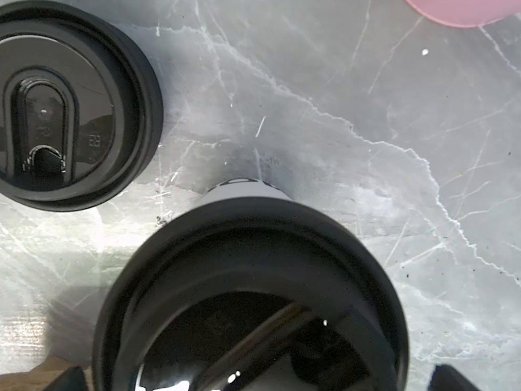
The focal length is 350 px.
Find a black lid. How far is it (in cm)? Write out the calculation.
Position in the image: (51, 88)
Edge pixels: (1, 192), (101, 20)
Size in the image = sqrt((101 - 1)^2 + (192 - 20)^2) = 199 px
Actual size: about 8.3 cm
Distance = focal length * actual size / size in the image = 350 * 8.3 / 199 = 14.6 cm
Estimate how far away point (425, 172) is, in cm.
20.7
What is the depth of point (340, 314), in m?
0.077
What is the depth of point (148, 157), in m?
0.182
